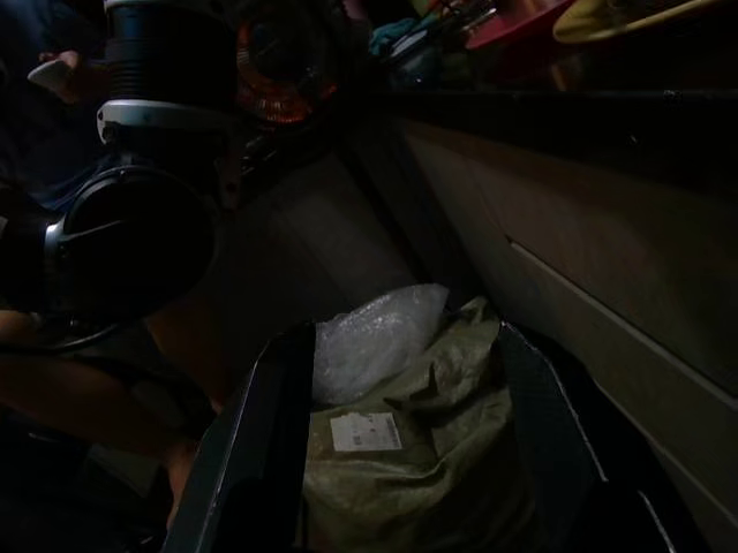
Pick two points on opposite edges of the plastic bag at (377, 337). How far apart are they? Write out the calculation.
Real size ≈ 16.2 cm
Opposite edges: (363, 305), (394, 375)
Size in pixels = √((394 − 363)² + (375 − 305)²) = 77 px
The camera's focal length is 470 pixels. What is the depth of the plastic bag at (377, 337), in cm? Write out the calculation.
Depth = focal length × real size / size in pixels = 470 × 16.2 / 77 = 98.9 cm
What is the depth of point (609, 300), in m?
0.403
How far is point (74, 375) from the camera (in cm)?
85.6
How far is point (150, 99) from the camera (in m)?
0.221
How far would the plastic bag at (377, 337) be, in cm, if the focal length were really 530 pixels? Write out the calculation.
Depth = focal length × real size / size in pixels = 530 × 16.2 / 77 = 111.5 cm
